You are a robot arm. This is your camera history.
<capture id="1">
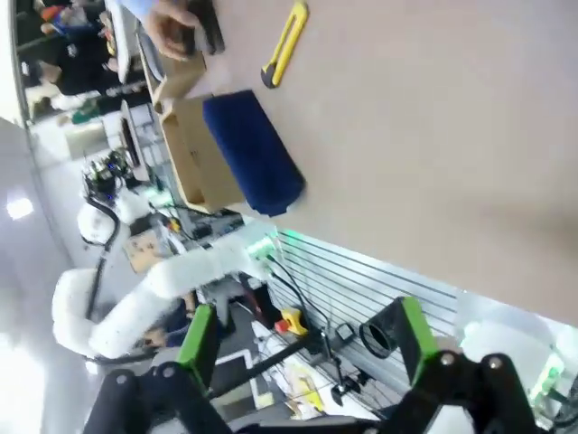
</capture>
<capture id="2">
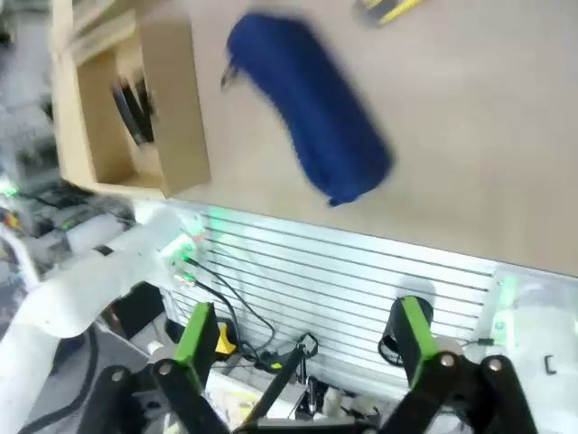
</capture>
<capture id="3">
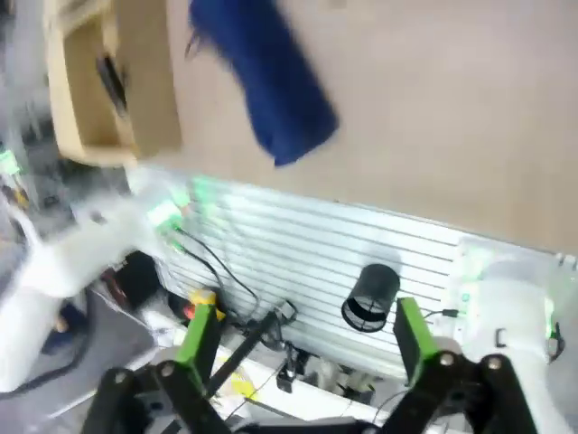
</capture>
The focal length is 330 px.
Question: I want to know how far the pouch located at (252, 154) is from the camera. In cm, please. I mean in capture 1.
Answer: ~45.4 centimetres

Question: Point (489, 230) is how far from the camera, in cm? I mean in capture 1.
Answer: ~24.2 centimetres

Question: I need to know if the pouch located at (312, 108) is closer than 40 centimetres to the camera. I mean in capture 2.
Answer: yes

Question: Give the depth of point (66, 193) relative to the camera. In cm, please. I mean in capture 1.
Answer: ~463.1 centimetres

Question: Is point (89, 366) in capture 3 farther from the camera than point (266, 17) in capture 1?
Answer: yes

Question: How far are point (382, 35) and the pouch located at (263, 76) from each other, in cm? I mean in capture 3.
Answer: ~12.4 centimetres

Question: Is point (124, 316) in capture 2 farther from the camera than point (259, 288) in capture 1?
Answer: no

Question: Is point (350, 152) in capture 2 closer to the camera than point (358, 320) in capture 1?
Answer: yes

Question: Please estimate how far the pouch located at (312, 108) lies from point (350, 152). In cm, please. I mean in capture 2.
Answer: ~4.8 centimetres

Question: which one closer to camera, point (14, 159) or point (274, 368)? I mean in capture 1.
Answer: point (274, 368)

